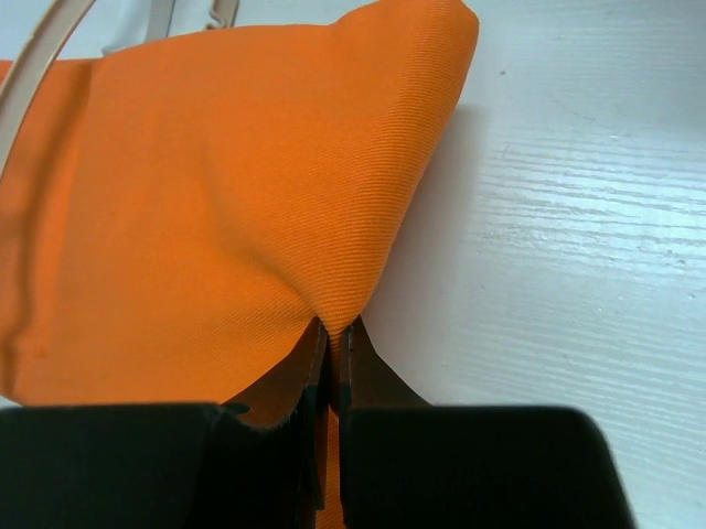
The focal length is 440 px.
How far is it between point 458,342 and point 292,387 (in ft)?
0.489

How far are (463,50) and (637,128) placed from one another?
9.8 cm

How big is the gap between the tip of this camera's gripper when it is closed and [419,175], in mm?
60

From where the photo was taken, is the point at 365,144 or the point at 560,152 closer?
the point at 365,144

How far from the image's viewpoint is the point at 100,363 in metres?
0.223

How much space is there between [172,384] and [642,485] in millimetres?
208

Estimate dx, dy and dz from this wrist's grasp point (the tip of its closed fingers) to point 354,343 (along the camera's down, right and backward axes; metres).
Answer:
(0.000, 0.005, 0.037)

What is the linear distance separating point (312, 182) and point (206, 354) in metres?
0.087

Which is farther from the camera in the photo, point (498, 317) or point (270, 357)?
point (498, 317)

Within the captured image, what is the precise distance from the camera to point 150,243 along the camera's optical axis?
0.210m

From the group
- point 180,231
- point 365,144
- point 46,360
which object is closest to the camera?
point 365,144

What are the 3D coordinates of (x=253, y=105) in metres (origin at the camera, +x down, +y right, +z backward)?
(-0.071, -0.045, -0.191)

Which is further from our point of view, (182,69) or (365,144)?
(182,69)

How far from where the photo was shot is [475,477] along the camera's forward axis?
1.19 inches

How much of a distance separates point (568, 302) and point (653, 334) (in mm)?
36

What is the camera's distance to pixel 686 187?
7.55 inches

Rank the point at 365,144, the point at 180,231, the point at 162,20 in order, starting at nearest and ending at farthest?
the point at 365,144 < the point at 180,231 < the point at 162,20

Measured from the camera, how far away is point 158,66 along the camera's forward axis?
24.6 cm

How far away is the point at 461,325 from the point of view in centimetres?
21.9

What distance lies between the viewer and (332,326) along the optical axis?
0.417 feet

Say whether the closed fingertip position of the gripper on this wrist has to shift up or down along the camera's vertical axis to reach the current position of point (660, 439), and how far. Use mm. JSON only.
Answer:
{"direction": "down", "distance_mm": 54}

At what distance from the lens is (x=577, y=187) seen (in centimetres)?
20.8

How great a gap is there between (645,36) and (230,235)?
0.215 m

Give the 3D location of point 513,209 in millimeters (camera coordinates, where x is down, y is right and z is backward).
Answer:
(-29, 79, -218)

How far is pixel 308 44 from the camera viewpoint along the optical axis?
200 millimetres

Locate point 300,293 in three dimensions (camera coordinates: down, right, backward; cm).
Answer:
(0.9, -1.8, -14.7)

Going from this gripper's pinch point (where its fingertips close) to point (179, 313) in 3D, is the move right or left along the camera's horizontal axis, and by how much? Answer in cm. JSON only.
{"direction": "left", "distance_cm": 7.3}
